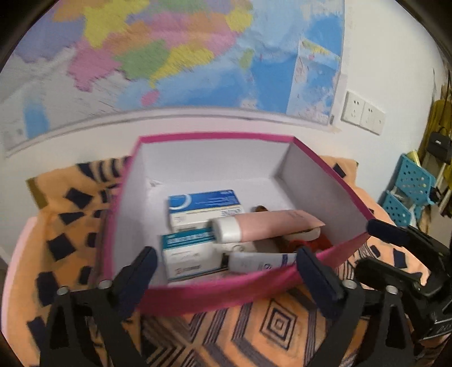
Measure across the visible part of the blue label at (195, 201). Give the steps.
Real size ≈ 10.6 cm
Edges: (168, 204), (236, 197)
Apparent size = √((236 − 168)² + (204 − 197)²) = 68 px
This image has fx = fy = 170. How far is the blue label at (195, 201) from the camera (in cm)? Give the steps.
Depth = focal length × real size ÷ apparent size = 170 × 10.6 ÷ 68 = 26.5 cm
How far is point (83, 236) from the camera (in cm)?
21.3
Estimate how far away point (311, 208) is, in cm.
29.4
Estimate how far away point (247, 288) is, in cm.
12.5
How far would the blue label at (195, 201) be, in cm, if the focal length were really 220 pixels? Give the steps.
Depth = focal length × real size ÷ apparent size = 220 × 10.6 ÷ 68 = 34.3 cm
